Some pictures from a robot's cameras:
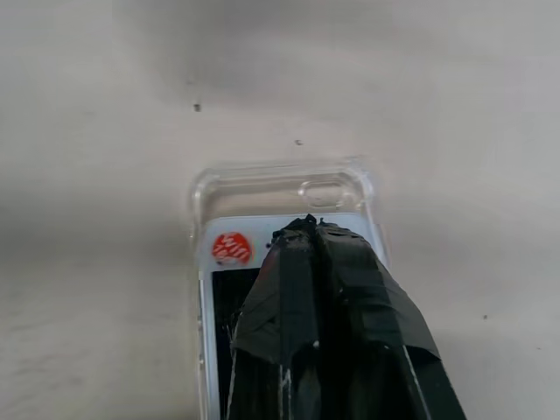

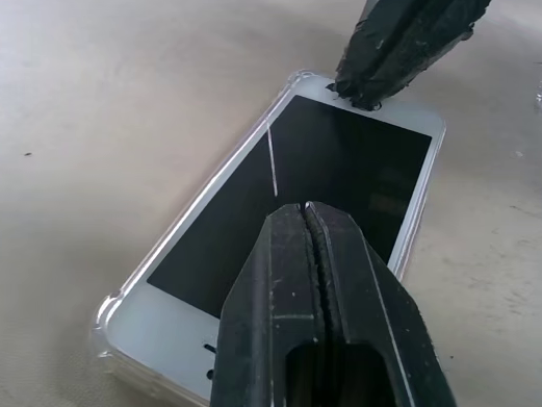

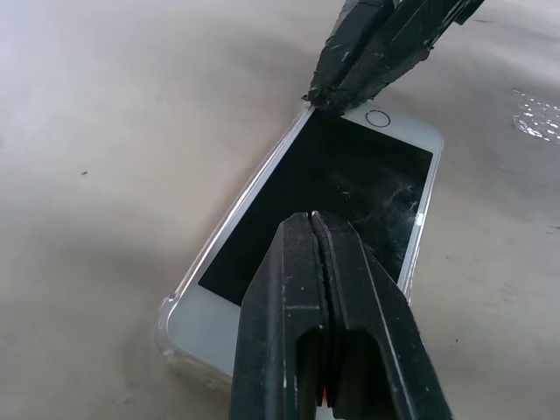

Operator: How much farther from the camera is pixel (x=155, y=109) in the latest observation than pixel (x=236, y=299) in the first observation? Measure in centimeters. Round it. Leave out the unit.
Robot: 4
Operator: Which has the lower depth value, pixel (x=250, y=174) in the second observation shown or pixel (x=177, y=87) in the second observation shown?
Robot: pixel (x=250, y=174) in the second observation shown
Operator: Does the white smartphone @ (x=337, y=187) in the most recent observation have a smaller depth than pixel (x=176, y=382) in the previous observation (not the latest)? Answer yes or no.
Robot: no
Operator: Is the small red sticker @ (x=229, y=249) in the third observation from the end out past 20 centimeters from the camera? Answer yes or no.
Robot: no
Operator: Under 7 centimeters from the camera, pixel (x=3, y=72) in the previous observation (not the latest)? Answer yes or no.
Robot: no
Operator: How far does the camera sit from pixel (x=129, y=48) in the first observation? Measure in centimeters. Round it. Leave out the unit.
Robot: 12
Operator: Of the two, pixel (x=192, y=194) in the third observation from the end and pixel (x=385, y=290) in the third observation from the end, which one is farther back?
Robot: pixel (x=192, y=194) in the third observation from the end
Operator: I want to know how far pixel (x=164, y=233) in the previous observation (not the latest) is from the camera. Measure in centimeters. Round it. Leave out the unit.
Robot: 11
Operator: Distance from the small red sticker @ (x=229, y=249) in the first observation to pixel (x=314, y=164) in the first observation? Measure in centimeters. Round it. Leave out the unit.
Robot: 4
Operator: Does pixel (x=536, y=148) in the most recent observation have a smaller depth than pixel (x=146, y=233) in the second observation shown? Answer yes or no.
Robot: no
